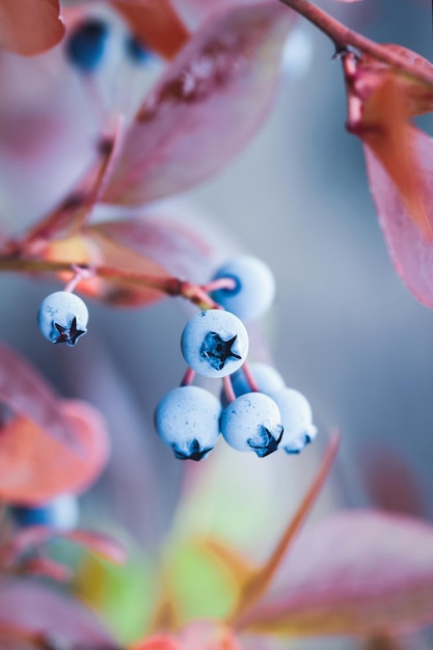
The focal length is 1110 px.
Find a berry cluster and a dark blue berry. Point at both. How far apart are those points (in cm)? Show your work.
Berry cluster: pixel (215, 358), depth: about 15.6 cm
Dark blue berry: pixel (87, 45), depth: about 23.6 cm
Difference in the image plane: about 7.0 cm
Depth difference = 23.6 - 15.6 = 8.0 cm
Total distance = sqrt(difference in the image plane^2 + depth difference^2) = sqrt(7.0^2 + 8.0^2) = 10.6 cm
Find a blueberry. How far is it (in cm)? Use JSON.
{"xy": [188, 422], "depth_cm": 16.3}
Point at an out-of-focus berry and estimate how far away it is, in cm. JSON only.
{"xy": [49, 513], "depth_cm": 23.5}
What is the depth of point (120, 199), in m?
0.200
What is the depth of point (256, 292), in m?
0.178
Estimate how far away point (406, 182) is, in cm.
15.5
